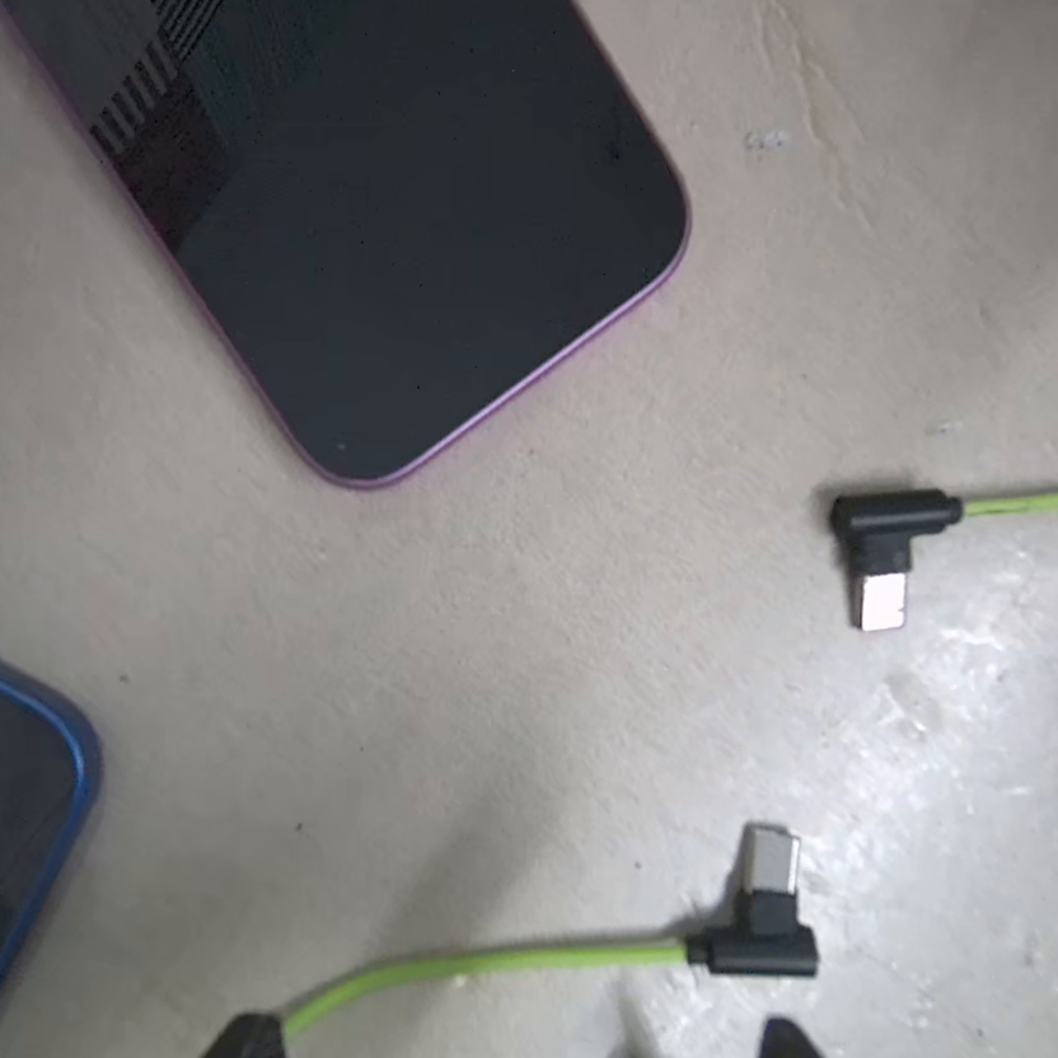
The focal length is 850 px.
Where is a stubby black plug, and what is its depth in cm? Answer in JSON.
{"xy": [872, 522], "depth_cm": 13.2}
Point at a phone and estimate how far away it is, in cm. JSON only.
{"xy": [296, 18], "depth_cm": 12.3}
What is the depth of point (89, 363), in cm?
12.4
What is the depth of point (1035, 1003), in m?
0.141
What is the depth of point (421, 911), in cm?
13.1
